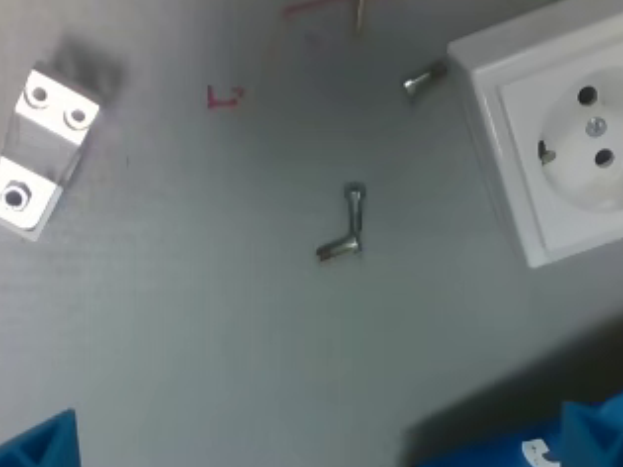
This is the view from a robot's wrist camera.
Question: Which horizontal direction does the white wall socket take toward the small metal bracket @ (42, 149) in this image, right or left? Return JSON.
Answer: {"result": "left"}

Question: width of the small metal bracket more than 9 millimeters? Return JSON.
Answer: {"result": true}

